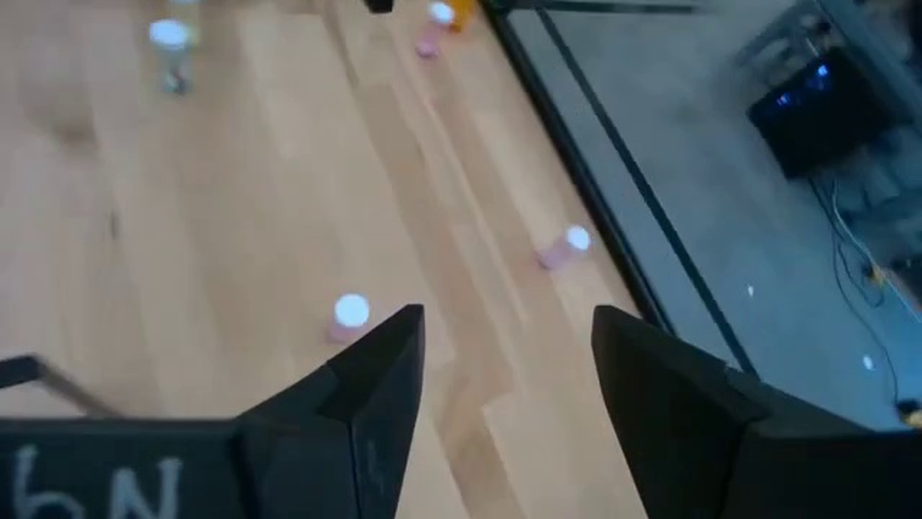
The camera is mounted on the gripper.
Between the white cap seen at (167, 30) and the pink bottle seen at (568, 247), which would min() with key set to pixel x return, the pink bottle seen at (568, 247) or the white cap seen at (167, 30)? the white cap
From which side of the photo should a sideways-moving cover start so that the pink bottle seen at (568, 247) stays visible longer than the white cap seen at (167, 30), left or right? left
